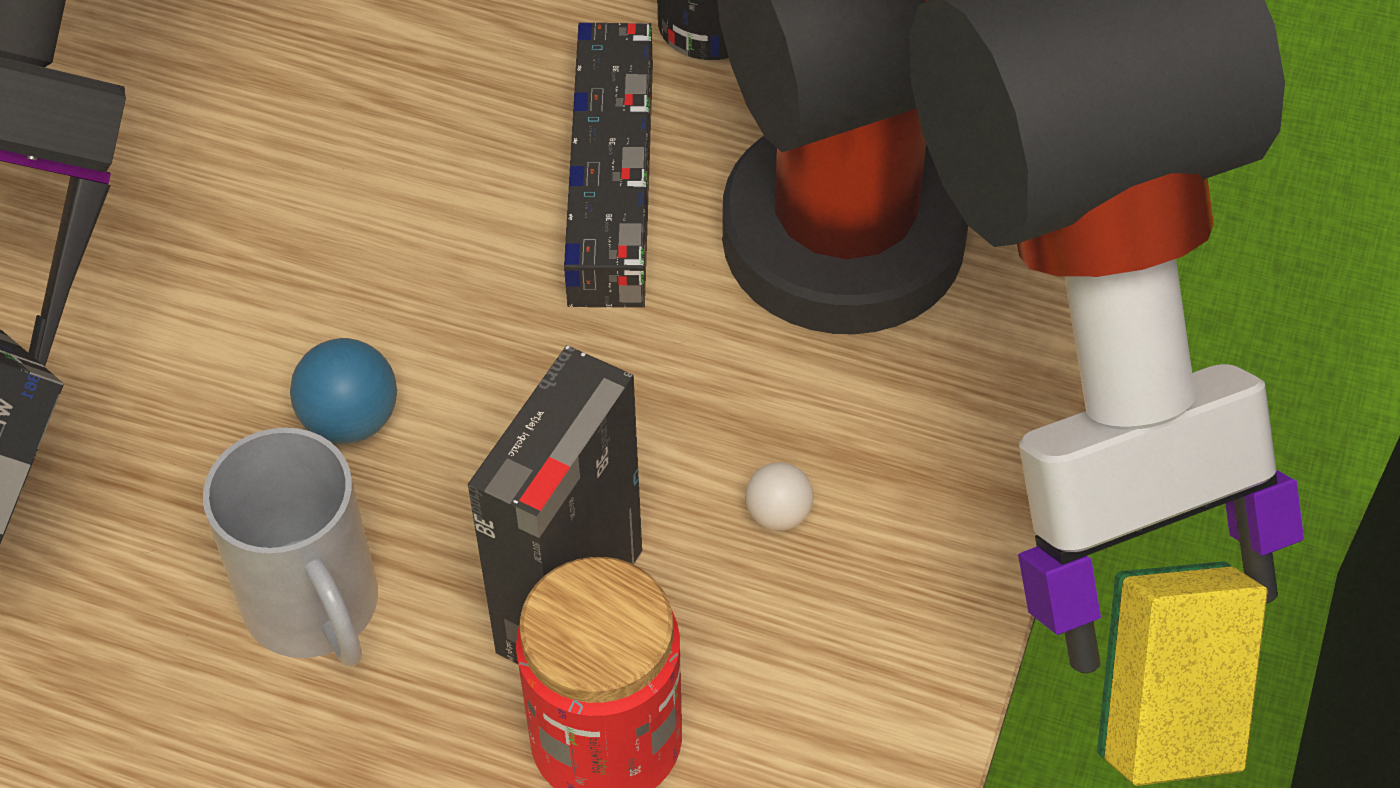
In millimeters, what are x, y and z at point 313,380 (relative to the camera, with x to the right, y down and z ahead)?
(-203, -7, 1190)

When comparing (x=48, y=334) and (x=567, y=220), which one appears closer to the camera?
(x=48, y=334)

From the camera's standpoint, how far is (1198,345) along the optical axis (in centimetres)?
217.4

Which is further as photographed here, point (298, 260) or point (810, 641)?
point (298, 260)

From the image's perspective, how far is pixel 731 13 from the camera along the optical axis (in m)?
1.166

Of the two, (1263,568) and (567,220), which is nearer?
(1263,568)

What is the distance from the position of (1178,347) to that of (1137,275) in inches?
1.63

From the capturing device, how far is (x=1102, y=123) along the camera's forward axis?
88.4 cm

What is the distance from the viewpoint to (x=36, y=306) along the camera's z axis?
50.55 inches

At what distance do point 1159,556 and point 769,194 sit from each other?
88.5cm

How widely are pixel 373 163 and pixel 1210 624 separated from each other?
23.05 inches

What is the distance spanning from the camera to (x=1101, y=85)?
34.65 inches

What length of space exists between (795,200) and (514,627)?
11.35 inches

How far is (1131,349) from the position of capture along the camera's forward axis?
37.61 inches

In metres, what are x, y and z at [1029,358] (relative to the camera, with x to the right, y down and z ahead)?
(0.183, -0.020, 1.260)

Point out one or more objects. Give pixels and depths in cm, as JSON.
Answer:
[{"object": "mug", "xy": [287, 509], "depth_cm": 116.5}, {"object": "box", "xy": [557, 486], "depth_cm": 102.2}]

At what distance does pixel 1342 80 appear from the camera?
236.6cm

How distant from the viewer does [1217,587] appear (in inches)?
40.08
